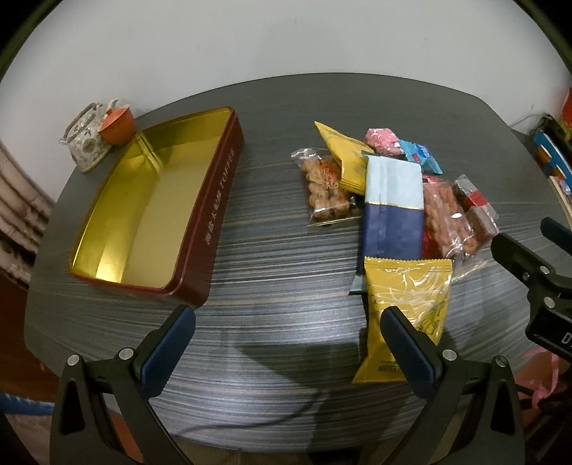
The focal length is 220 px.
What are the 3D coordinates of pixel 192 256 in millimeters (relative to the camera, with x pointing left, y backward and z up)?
(72, -154, -11)

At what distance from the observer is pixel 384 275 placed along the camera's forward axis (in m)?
0.148

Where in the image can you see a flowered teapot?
(86, 143)

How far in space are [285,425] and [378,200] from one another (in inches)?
7.68

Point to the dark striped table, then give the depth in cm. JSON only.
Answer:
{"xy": [286, 250], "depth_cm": 19.3}

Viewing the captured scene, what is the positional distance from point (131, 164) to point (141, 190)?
52 mm

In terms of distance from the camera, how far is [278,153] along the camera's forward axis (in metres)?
0.255

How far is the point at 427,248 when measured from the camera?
0.161 meters

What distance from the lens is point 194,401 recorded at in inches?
5.41

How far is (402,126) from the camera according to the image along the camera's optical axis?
26.6 cm

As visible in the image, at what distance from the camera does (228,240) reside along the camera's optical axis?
0.205 meters

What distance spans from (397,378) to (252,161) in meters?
0.267

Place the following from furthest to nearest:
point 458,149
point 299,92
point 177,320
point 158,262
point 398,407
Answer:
point 299,92 > point 458,149 > point 158,262 > point 398,407 > point 177,320

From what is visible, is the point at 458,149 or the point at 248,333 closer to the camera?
the point at 248,333

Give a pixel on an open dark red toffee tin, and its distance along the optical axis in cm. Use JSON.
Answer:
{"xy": [200, 214], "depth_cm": 16.6}

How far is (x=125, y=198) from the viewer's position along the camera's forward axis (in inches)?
9.83

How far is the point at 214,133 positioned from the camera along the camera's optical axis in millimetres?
274

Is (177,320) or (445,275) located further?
(445,275)

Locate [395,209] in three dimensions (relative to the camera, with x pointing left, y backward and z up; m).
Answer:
(-0.087, -0.162, 0.027)

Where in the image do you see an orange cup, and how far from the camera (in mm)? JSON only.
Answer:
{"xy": [118, 123], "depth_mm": 294}

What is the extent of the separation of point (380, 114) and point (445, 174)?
0.144 m
